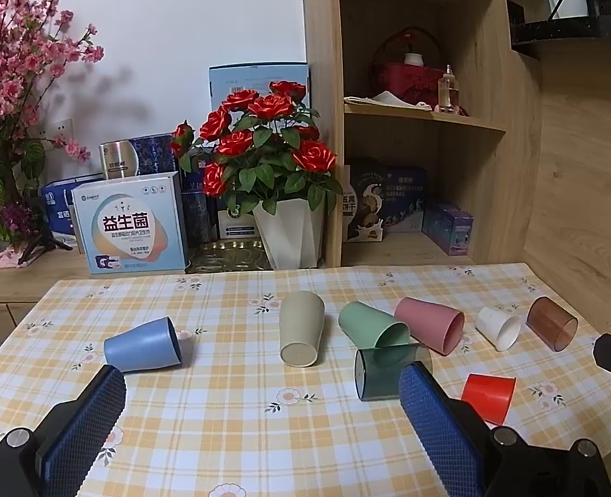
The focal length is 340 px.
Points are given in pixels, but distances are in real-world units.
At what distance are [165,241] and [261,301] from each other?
1.044 ft

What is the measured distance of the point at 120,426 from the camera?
0.34 metres

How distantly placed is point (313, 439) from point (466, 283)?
0.53 meters

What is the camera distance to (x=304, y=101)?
85.6 centimetres

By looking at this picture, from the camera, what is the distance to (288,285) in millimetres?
696

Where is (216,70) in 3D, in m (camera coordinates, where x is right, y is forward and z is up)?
(-0.226, 0.820, 0.490)

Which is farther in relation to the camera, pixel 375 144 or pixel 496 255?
pixel 375 144

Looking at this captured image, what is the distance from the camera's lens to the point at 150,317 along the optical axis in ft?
1.88

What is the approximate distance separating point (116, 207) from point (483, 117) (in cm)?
95.4

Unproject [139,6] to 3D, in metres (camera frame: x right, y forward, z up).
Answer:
(-0.479, 0.769, 0.767)

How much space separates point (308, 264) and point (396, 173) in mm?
422

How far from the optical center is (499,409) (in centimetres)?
33.5

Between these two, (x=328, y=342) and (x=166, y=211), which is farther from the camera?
(x=166, y=211)

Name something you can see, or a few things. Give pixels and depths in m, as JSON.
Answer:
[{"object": "beige cup", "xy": [302, 335], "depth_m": 0.461}, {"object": "red cup", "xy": [489, 397], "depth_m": 0.349}, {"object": "teal cup", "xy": [384, 369], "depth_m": 0.391}, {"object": "blue cup", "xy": [143, 346], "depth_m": 0.418}]

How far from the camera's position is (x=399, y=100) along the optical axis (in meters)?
0.78

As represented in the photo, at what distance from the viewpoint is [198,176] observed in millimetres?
896

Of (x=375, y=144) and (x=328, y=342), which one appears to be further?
(x=375, y=144)

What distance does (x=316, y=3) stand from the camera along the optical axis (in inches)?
26.24
